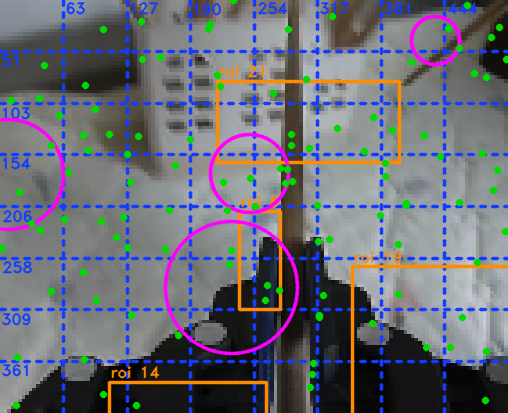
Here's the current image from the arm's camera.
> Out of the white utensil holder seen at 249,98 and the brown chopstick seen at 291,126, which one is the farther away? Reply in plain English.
Checking the white utensil holder seen at 249,98 against the brown chopstick seen at 291,126, the farther from the camera turns out to be the white utensil holder.
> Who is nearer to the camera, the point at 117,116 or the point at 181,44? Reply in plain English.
Between the point at 117,116 and the point at 181,44, the one closer to the camera is the point at 181,44.
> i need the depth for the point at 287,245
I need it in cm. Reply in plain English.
From the viewpoint of this photo, the point at 287,245 is 12.9cm away.
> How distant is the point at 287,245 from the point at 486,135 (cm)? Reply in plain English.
The distance of the point at 486,135 from the point at 287,245 is about 39.4cm.
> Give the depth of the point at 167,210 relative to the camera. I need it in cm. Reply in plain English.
The point at 167,210 appears at a camera distance of 33.9cm.
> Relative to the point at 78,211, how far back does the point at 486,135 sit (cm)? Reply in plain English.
Depth-wise, the point at 486,135 exceeds the point at 78,211 by 8.8cm.
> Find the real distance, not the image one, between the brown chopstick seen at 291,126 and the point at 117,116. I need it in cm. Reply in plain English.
As the crow flies, the brown chopstick seen at 291,126 to the point at 117,116 is 25.5cm.
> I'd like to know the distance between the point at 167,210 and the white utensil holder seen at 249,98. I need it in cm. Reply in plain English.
Taking depth into account, the point at 167,210 and the white utensil holder seen at 249,98 are 11.1cm apart.
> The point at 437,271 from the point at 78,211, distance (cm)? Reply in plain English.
Going straight from the point at 437,271 to the point at 78,211 covers 29.0cm.
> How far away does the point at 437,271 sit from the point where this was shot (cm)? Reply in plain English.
From where the picture was taken, the point at 437,271 is about 29.9cm away.
